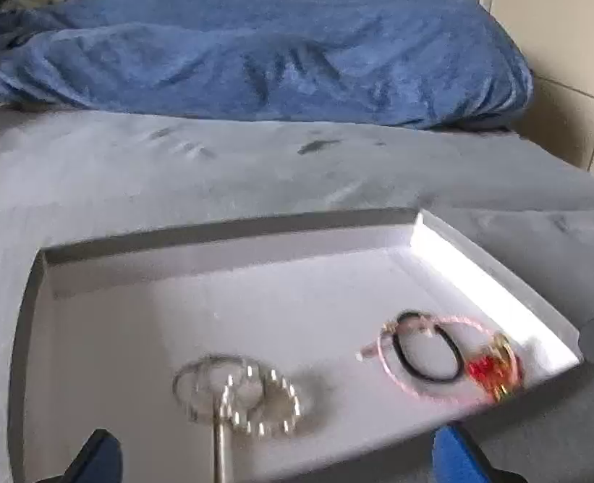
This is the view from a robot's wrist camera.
closest to lens, pixel x=548, y=245 or pixel x=64, y=358: pixel x=64, y=358
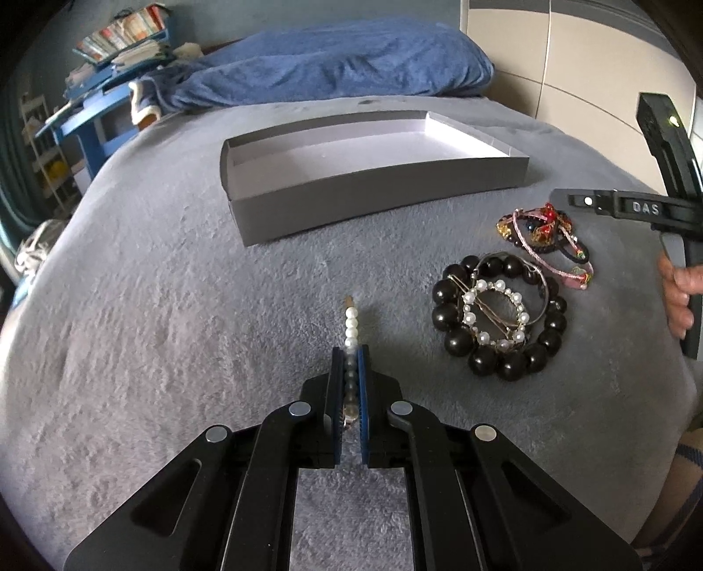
closest to lens, pixel x=433, y=318 or pixel x=554, y=198: pixel x=433, y=318
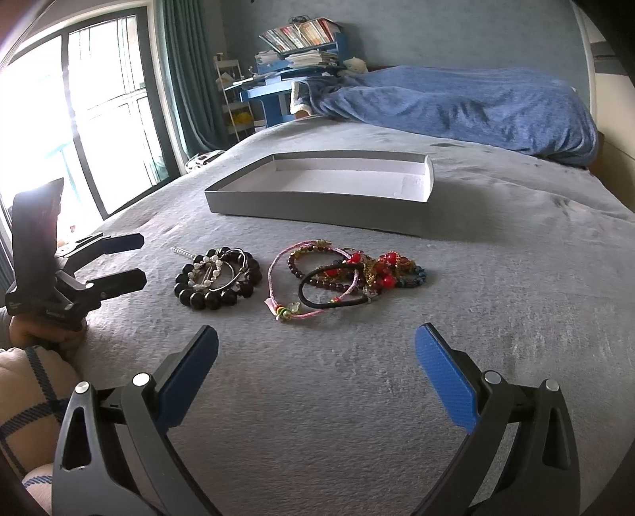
closest to lens, pixel x=176, y=339 or pixel x=202, y=415: pixel x=202, y=415
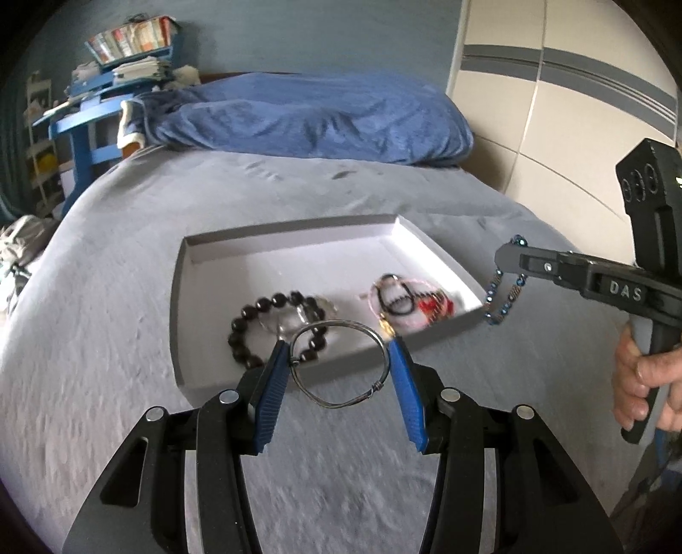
closest to lens, pixel x=512, y=196 or pixel x=318, y=242: pixel x=318, y=242
